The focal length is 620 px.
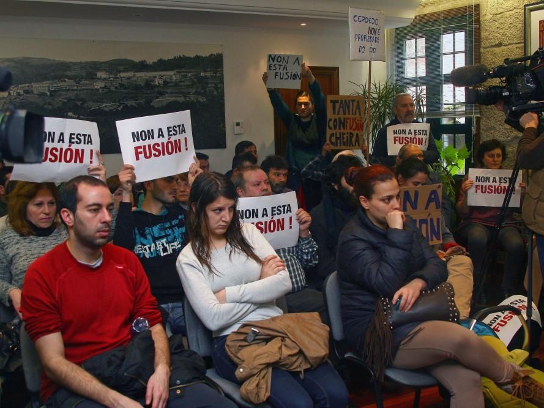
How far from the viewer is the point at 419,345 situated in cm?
266

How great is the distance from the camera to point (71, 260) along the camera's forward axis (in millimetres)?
2408

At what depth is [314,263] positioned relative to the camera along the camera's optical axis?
3659mm

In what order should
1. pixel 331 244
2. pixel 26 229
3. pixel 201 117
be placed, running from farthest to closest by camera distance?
pixel 201 117
pixel 331 244
pixel 26 229

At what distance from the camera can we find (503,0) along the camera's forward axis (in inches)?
261

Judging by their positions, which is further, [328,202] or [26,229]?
[328,202]

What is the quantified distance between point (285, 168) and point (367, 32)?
56.5 inches

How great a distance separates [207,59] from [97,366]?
529cm

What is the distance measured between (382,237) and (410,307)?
1.22 feet

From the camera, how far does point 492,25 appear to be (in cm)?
681

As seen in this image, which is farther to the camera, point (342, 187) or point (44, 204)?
point (342, 187)

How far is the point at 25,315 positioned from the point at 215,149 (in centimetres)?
505

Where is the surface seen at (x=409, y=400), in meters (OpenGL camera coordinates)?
(0.77, -1.11, -3.48)

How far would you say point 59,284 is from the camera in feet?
7.68

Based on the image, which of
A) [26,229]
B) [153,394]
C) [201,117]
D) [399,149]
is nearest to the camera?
[153,394]

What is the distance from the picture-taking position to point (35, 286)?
7.58ft

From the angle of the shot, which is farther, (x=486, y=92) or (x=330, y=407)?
(x=486, y=92)

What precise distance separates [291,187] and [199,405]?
374 centimetres

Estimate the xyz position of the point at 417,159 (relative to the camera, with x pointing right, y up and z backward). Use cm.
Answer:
(103, 31, -438)

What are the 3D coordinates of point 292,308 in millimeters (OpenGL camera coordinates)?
(113, -584, -3457)

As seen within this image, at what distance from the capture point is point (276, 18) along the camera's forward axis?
266 inches

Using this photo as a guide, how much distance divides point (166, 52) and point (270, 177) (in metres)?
2.99

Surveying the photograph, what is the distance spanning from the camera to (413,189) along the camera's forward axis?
3825 mm
